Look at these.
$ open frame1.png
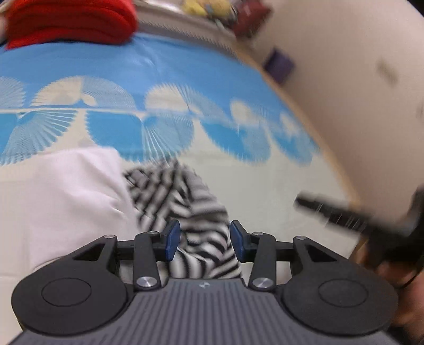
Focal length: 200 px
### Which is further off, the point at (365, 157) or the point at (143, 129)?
The point at (365, 157).

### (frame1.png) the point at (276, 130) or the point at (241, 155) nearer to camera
The point at (241, 155).

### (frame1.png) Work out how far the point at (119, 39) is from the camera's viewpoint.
Around 59.2 cm.

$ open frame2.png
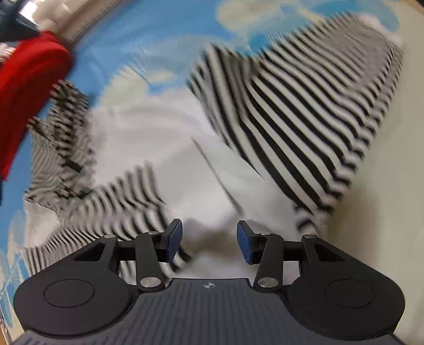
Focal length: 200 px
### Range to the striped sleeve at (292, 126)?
Around 19.1 cm.

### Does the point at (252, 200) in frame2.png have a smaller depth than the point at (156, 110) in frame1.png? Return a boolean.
True

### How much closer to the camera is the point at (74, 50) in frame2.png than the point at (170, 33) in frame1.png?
36.6 cm.

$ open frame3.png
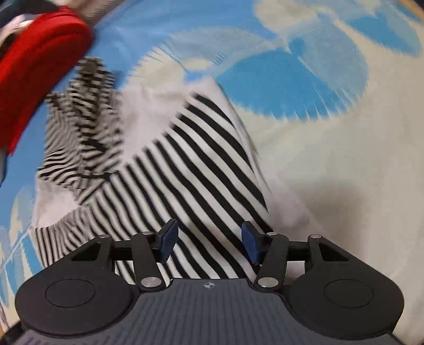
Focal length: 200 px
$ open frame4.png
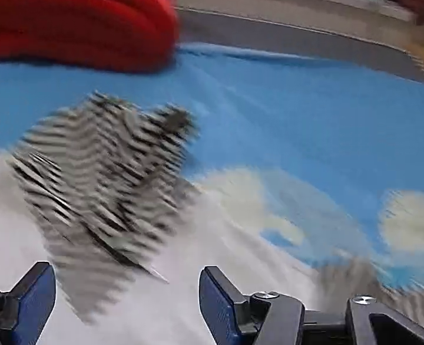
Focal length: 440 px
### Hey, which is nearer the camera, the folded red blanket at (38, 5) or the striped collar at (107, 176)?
The striped collar.

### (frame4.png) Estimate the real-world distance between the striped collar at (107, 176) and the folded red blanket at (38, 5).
Around 43.4 cm.

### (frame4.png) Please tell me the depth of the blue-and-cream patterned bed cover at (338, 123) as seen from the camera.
Around 83.6 cm.

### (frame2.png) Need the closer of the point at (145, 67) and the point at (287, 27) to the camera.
The point at (287, 27).

